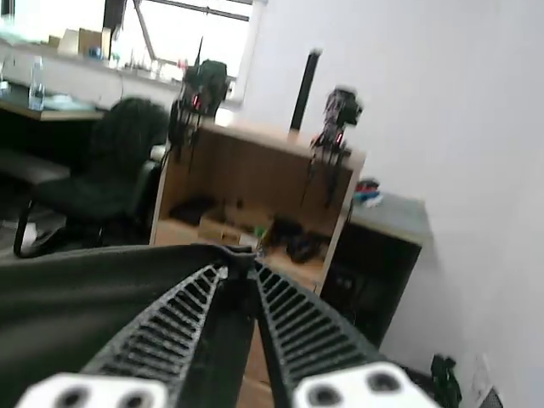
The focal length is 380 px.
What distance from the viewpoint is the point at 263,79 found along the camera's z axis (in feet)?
4.957

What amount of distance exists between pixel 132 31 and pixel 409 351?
1747 millimetres

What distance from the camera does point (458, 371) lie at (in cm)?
142.3

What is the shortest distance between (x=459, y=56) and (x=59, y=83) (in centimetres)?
159.2

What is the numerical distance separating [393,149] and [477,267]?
0.493m

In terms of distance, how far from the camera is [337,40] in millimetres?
1385

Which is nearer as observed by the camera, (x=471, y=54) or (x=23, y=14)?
(x=471, y=54)

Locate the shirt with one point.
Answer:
(94,297)

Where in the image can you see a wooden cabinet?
[247, 195]

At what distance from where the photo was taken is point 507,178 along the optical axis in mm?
1243

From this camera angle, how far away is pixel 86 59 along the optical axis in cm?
166.8

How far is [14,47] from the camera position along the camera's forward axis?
168.8cm

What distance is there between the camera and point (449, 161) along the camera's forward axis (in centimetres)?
131.3

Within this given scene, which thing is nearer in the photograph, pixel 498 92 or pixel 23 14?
pixel 498 92

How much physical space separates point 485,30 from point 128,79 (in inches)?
51.92

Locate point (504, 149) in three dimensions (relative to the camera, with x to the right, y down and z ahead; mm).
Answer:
(753, -168, 1234)

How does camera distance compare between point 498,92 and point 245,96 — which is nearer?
point 498,92

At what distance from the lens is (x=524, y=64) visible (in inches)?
45.98

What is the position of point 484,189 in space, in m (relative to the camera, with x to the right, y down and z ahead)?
(0.716, -0.040, 1.279)
